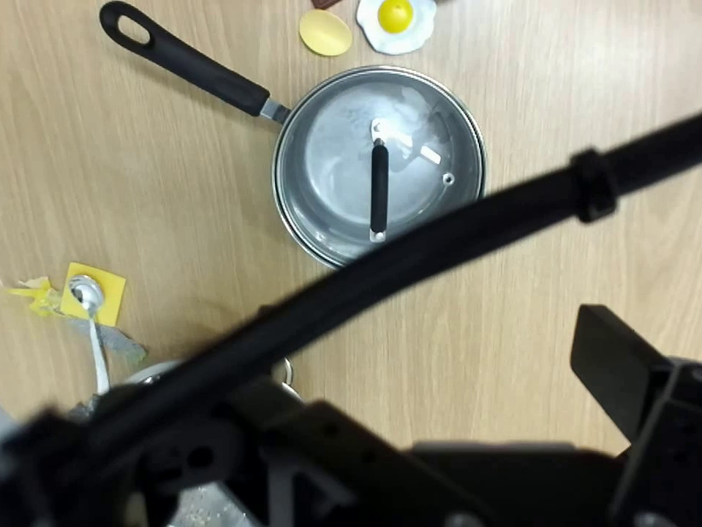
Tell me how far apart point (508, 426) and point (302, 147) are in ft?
1.346

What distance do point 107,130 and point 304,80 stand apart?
7.90 inches

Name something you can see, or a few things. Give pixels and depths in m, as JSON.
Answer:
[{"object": "yellow square", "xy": [112, 293], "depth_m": 0.581}]

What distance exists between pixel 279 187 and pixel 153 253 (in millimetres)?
204

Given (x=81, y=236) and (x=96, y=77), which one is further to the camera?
(x=81, y=236)

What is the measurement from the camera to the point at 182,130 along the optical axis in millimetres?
521

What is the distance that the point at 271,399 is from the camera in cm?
10.7

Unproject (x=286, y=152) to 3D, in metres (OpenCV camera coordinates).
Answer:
(-0.054, -0.091, 0.441)

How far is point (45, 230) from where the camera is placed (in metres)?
0.558

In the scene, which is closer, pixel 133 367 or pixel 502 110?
pixel 502 110

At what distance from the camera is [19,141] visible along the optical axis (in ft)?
1.712

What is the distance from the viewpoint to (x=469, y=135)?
0.434 metres

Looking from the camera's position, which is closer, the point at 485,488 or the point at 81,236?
the point at 485,488

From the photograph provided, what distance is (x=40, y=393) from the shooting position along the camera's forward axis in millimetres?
637

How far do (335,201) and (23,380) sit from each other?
44.0 cm

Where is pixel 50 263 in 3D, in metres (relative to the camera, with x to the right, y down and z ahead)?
(-0.329, 0.000, 0.572)

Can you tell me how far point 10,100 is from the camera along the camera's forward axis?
509mm

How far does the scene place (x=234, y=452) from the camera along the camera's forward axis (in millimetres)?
115
